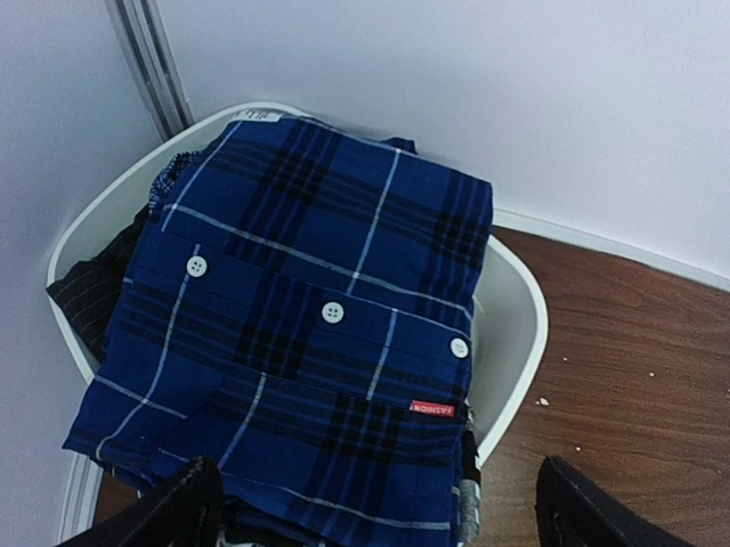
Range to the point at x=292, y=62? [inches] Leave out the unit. 11.4
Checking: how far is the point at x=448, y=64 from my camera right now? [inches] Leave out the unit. 10.6
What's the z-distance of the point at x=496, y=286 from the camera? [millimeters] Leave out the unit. 288
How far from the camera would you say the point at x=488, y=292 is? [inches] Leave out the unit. 11.7
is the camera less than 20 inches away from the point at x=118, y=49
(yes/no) yes
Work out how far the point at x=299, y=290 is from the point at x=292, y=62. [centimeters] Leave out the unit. 20.9
